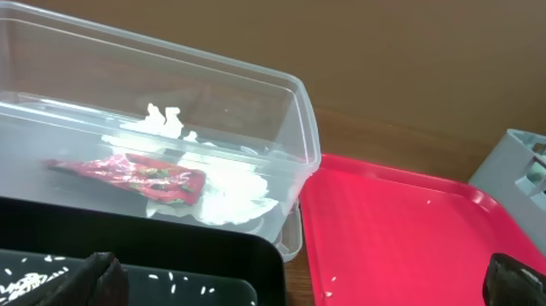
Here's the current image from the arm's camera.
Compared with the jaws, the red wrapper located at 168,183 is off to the left.
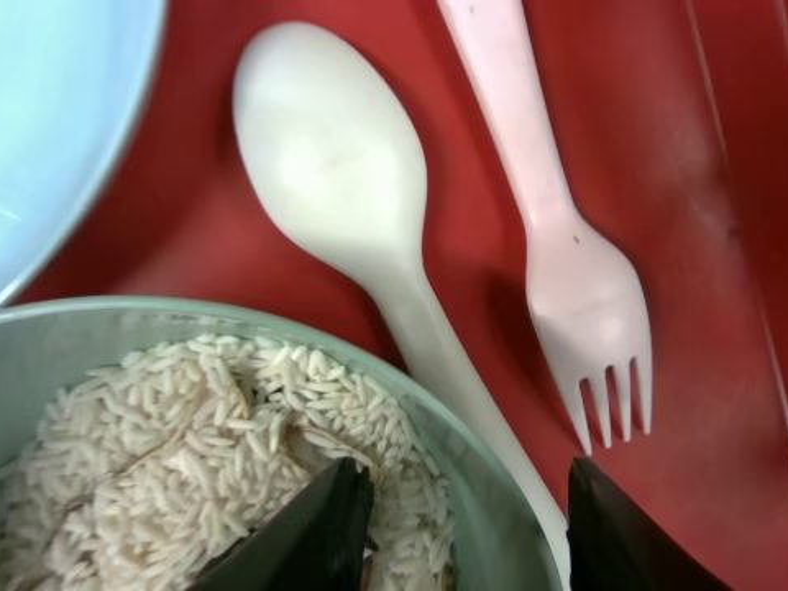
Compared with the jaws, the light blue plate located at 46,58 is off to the left.
